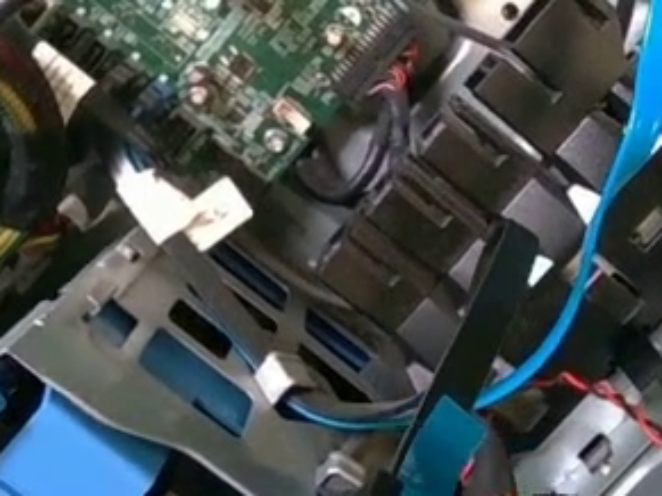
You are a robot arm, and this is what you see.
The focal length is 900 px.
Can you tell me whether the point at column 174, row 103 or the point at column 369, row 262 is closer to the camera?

the point at column 369, row 262

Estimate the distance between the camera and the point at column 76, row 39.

approx. 11.5 in

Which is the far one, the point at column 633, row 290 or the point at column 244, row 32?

the point at column 244, row 32

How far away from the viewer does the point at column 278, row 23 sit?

approx. 11.4 in

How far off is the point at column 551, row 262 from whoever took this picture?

approx. 8.7 in

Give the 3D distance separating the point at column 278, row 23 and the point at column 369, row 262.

approx. 3.9 in

